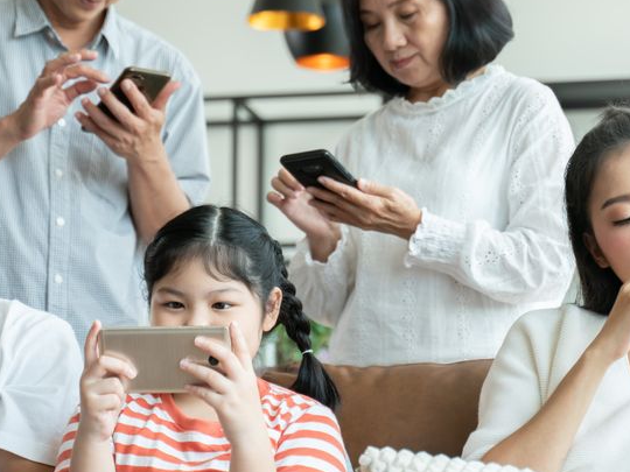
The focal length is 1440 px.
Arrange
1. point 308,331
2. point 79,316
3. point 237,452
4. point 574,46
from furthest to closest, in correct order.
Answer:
point 574,46
point 79,316
point 308,331
point 237,452

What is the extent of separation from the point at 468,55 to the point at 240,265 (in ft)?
2.25

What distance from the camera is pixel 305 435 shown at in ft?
5.86

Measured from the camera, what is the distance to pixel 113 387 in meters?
1.64

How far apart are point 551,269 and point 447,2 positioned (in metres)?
0.47

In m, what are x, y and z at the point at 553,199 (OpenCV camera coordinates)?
(0.37, -0.06, 2.28)

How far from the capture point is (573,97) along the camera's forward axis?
206 inches

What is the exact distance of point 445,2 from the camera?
235 cm

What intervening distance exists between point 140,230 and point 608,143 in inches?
35.8

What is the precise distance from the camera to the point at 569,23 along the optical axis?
555cm

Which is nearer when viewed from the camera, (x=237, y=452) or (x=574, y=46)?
(x=237, y=452)

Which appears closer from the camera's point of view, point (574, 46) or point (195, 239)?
point (195, 239)

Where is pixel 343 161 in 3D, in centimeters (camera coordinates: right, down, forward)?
(5, -13, 255)

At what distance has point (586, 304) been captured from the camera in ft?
6.57

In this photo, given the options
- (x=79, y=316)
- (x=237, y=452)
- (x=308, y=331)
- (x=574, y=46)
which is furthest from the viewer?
(x=574, y=46)

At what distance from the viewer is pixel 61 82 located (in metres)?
2.33

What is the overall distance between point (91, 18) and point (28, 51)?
0.43 ft

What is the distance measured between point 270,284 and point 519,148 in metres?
0.59

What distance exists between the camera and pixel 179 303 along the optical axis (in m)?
1.86

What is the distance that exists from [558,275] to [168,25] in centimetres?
387

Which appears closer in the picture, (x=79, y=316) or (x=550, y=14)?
(x=79, y=316)

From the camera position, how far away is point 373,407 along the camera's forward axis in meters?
2.12

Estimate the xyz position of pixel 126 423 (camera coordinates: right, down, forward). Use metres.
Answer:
(-0.24, 0.24, 1.82)
